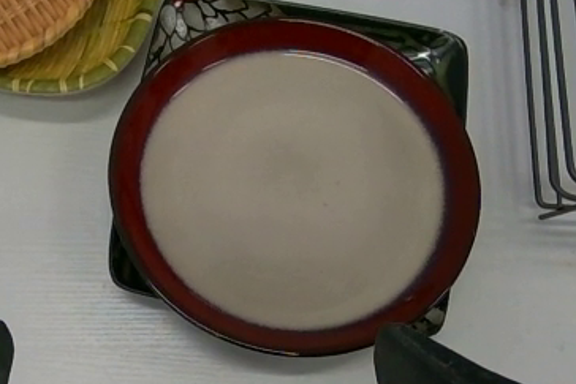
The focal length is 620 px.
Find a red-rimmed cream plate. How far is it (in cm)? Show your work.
Pixel: (293, 171)
Endpoints: (109, 187), (478, 187)
Span in pixels = 478 − 109 = 369 px
True span ≈ 20.0 cm
Depth = focal length × true span ÷ span in pixels = 620 × 20.0 ÷ 369 = 33.6 cm
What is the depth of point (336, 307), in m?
0.33
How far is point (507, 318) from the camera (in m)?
0.36
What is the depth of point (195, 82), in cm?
35.9
